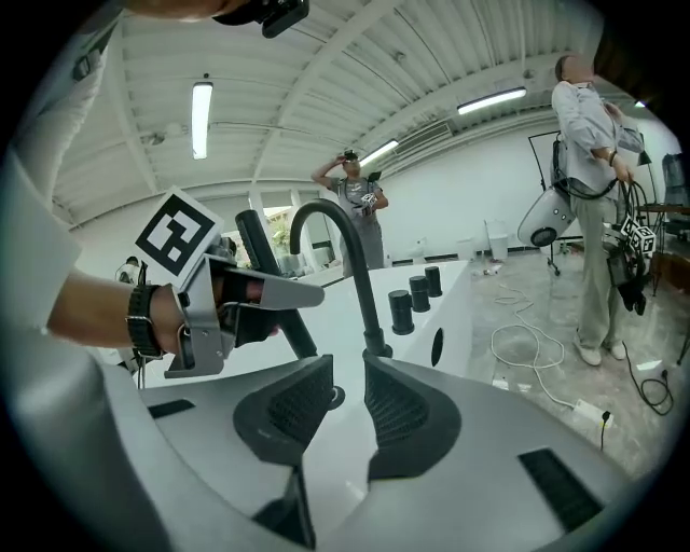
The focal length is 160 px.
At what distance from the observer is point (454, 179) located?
2.945 m

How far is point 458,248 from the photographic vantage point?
2.850 meters

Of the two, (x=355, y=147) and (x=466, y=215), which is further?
(x=466, y=215)

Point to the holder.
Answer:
(336,398)

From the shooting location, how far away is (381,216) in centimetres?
458.3

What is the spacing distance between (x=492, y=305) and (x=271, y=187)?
427.7 centimetres

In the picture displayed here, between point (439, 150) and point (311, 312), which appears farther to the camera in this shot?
point (439, 150)

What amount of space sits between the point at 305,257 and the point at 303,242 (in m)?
0.380

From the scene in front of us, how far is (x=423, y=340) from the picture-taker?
1.037ft

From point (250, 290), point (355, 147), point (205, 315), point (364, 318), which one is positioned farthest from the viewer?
point (355, 147)

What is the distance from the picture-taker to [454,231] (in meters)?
3.357

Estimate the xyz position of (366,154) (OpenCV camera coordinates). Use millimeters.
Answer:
(369, -2650, 2979)

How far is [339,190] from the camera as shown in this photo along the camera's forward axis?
1515mm

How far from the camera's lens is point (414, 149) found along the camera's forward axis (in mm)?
2847

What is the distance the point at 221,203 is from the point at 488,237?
5.505 m

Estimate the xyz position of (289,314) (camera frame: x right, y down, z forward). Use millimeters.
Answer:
(-70, 42, 184)

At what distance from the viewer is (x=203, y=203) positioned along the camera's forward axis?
2.372m

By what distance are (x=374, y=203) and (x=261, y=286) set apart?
1502mm
